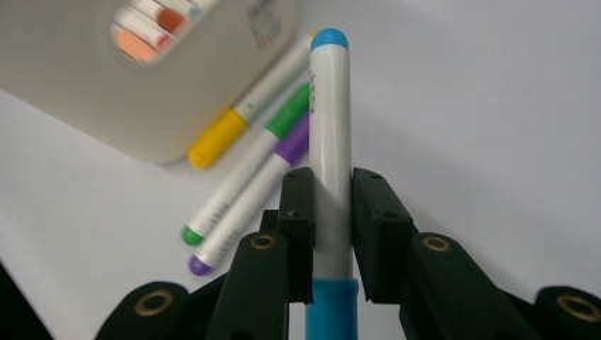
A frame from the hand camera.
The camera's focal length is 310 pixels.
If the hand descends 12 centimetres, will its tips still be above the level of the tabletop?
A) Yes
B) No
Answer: B) No
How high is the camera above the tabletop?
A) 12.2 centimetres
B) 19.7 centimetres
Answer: B) 19.7 centimetres
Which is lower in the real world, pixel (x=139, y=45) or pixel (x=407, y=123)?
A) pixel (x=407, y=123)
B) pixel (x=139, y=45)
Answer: A) pixel (x=407, y=123)
